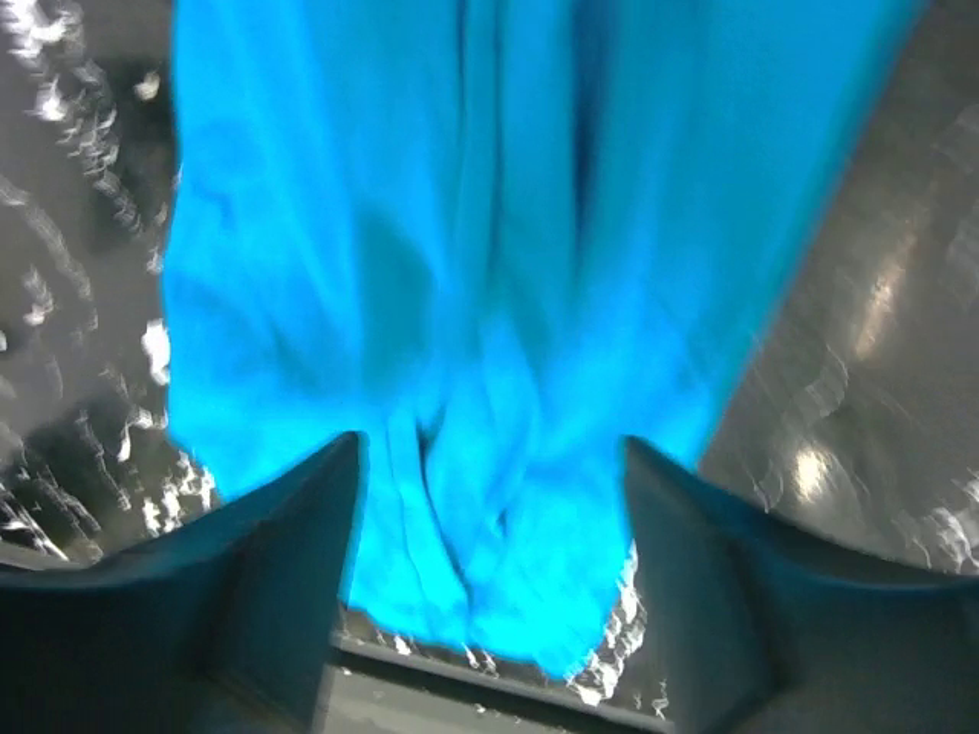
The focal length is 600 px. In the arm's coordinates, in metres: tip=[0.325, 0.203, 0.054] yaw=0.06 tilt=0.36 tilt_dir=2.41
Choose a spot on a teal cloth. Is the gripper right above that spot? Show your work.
Teal cloth: at (487, 236)
Where the gripper would land: (526, 355)
Offset right in the picture ≈ -0.012 m
Offset up in the picture ≈ 0.039 m
Picture right, in the arm's axes = (cos(yaw), sin(yaw)) = (cos(0.06), sin(0.06)) = (0.998, 0.060)
Picture up, in the arm's axes = (-sin(yaw), cos(yaw)) = (-0.060, 0.998)
Move = offset right × picture right + offset up × picture up = -0.012 × (0.998, 0.060) + 0.039 × (-0.060, 0.998) = (-0.014, 0.038) m
Goal = tip + move = (0.325, 0.203) + (-0.014, 0.038) = (0.311, 0.241) m
Length of the move = √((-0.014)² + 0.038²) = 0.040 m
Lined up (within 0.02 m)? 0.040 ≥ 0.02, so no
